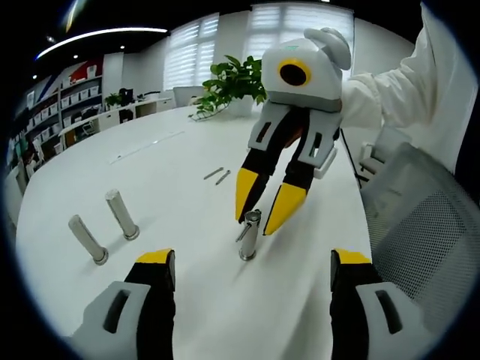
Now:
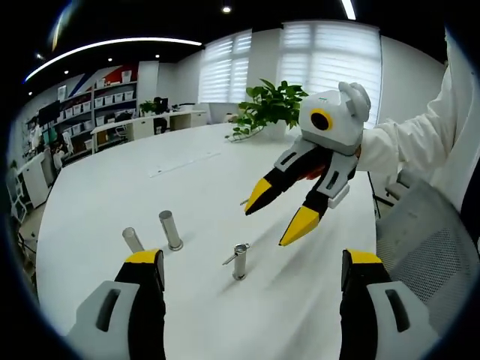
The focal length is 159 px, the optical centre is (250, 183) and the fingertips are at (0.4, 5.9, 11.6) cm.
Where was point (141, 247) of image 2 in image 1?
[91, 236]
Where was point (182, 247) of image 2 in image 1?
[138, 234]
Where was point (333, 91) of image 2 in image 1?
[304, 39]
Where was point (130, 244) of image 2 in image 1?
[77, 233]
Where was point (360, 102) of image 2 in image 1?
[338, 46]
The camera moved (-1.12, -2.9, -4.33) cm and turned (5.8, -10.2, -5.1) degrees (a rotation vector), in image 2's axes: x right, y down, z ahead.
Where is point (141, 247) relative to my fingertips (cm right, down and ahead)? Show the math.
In image 1: (91, 236)
Lens distortion: too large to triangulate
Depth by eye ≈ 16.9 cm
Right of the camera ≈ -14.9 cm
Down from the camera ≈ 8.9 cm
From the fingertips = (right, down, depth) − fingertips = (-14.9, 8.9, 16.9) − (0.4, 5.9, 11.6) = (-15.3, 3.0, 5.3) cm
If I closed now, would that point be between the fingertips? no
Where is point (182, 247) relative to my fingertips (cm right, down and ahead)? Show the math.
In image 1: (138, 234)
Lens distortion: too large to triangulate
Depth by eye ≈ 22.0 cm
Right of the camera ≈ -10.6 cm
Down from the camera ≈ 10.0 cm
From the fingertips = (right, down, depth) − fingertips = (-10.6, 10.0, 22.0) − (0.4, 5.9, 11.6) = (-11.0, 4.1, 10.4) cm
If I closed now, would that point be between the fingertips? no
